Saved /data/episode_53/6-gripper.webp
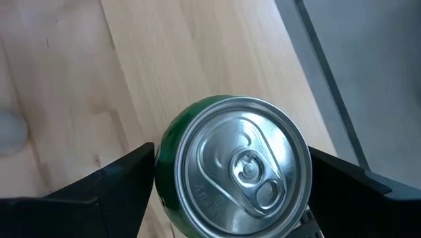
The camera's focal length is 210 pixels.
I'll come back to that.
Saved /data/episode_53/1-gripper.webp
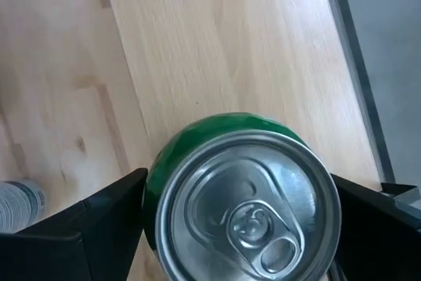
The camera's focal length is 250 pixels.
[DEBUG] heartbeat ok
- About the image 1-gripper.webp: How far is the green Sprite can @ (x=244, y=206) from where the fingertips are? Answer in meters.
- 0.037 meters
